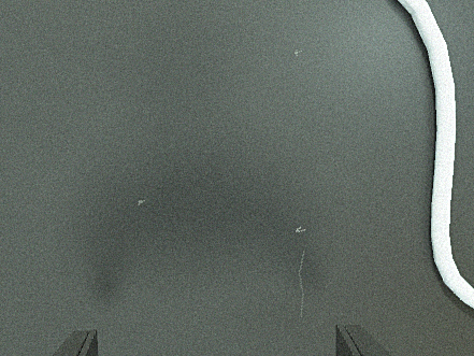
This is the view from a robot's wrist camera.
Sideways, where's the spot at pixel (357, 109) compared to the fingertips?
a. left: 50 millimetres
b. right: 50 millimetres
b. right: 50 millimetres
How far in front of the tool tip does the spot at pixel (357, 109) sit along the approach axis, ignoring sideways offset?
20 millimetres
